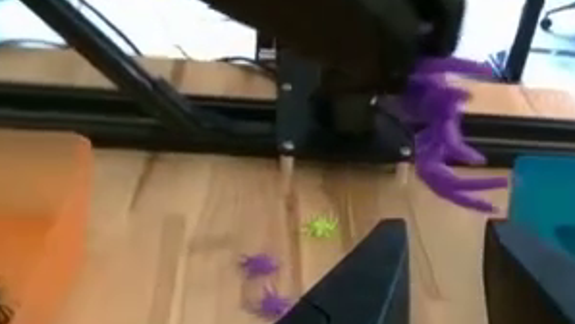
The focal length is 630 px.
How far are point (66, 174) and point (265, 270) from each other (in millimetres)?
159

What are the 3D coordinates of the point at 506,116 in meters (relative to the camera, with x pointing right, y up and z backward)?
(0.241, 0.050, -0.659)

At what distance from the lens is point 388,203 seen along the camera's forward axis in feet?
1.783

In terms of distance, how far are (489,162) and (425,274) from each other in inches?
7.13

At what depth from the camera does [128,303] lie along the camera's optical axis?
0.439 metres

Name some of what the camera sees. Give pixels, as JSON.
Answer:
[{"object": "purple spider", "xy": [446, 147]}]

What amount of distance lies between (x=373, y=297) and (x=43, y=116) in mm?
568

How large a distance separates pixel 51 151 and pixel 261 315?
0.190 m

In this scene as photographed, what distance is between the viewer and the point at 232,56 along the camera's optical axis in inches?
29.13

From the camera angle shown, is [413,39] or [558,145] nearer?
[413,39]

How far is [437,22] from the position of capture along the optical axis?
0.070m

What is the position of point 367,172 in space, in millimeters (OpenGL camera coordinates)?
(76, -10, -579)

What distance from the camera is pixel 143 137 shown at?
0.580 meters

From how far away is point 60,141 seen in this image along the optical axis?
474 millimetres

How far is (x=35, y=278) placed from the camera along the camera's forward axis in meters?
0.367

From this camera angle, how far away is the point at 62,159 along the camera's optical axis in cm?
47.9

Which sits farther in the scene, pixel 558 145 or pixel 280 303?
pixel 558 145

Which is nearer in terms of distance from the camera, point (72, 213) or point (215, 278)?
point (72, 213)
